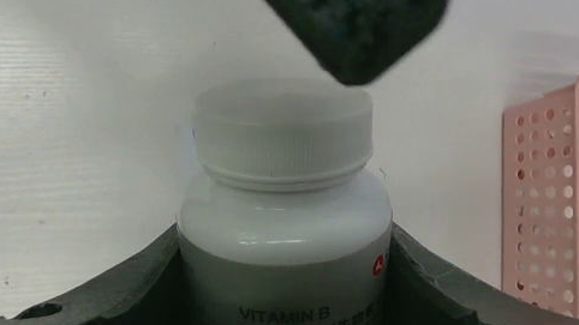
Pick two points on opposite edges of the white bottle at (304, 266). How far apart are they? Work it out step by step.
True size ≈ 4.4 cm
Endpoints: (184, 266), (386, 266)
Size in pixels = 386 - 184 = 202 px
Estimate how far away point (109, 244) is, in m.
0.300
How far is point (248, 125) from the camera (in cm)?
8.4
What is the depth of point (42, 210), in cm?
28.9
